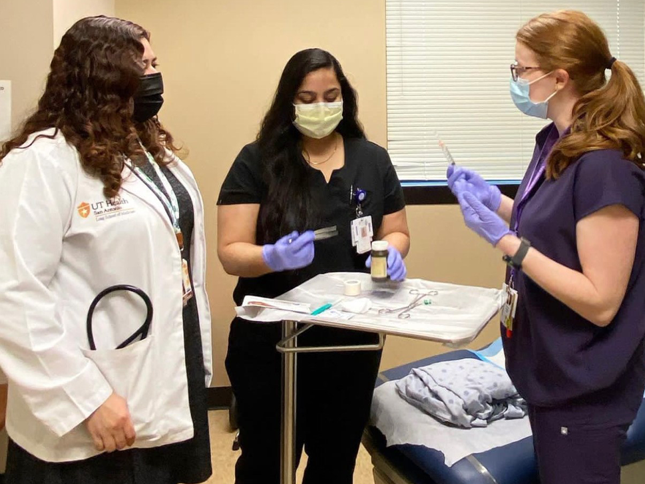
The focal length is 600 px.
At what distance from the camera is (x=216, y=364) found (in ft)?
9.75

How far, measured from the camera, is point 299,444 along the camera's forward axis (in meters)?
1.77

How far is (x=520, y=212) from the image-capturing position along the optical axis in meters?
1.38

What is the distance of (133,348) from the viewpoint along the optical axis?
114cm

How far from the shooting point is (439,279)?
301 cm

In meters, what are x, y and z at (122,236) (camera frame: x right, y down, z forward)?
(-0.38, -0.01, 1.14)

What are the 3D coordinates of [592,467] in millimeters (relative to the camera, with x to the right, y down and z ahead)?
(551, 460, 1217)

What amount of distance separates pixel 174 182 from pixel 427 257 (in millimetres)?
1825

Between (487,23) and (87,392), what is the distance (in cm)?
260

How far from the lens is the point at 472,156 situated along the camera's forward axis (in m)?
3.02

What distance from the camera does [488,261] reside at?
302 cm

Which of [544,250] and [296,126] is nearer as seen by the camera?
[544,250]

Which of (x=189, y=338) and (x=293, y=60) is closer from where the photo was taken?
(x=189, y=338)

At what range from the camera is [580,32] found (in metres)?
1.25

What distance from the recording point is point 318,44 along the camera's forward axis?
2832mm

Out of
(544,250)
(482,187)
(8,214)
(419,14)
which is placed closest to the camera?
(8,214)

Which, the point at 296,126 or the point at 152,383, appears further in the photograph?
the point at 296,126

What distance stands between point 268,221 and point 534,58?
79 cm

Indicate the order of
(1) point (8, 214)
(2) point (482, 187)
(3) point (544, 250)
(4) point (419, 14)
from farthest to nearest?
(4) point (419, 14) > (2) point (482, 187) > (3) point (544, 250) > (1) point (8, 214)

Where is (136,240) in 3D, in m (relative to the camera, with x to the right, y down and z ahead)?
(-0.36, 0.00, 1.16)

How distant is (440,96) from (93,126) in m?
2.12

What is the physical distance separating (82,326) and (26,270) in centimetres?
16

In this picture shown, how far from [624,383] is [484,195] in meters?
0.59
